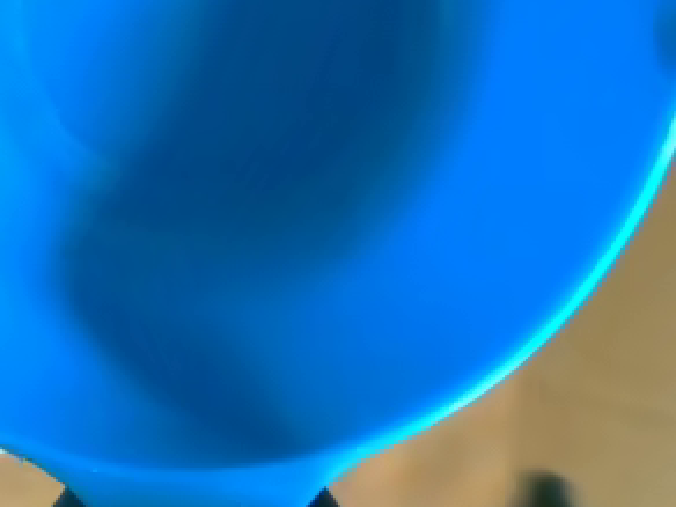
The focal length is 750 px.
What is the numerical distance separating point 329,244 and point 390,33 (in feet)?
0.097

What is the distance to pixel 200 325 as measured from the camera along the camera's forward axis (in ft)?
0.305

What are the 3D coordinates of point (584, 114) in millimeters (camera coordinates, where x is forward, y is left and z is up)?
(85, -26, 15)

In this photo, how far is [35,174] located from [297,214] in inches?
1.43

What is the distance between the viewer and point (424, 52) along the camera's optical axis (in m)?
0.102

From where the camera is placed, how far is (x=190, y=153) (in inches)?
4.10

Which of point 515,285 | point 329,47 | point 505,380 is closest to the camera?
point 515,285

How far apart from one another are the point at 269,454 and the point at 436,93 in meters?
0.052

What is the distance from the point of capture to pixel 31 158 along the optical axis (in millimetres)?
98

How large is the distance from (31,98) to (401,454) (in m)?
0.652

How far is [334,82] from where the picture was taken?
0.104 m

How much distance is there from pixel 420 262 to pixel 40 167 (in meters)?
0.052

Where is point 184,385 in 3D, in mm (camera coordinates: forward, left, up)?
(85, 18, -15)

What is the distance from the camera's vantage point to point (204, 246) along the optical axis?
4.01 inches

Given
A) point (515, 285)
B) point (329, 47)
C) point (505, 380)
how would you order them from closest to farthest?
1. point (515, 285)
2. point (329, 47)
3. point (505, 380)

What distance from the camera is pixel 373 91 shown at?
0.104 metres

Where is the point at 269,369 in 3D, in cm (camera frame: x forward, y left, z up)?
(8.7, 0.8, -1.3)

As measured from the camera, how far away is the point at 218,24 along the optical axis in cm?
10.2

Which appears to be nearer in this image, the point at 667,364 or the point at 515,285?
the point at 515,285

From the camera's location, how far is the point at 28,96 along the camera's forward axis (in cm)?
9.9

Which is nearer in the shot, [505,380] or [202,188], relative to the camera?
[202,188]

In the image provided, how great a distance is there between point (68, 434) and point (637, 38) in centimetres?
6.9

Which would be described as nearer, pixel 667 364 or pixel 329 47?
pixel 329 47
